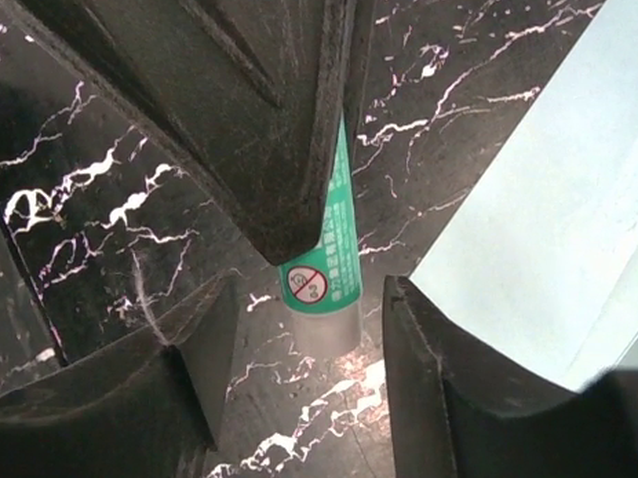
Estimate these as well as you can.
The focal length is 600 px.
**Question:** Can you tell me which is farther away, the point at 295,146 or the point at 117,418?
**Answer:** point at 295,146

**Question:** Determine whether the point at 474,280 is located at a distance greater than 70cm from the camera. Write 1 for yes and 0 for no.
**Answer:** 0

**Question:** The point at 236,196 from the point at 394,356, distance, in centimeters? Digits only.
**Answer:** 4.4

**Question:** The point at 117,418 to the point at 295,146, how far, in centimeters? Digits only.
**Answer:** 6.1

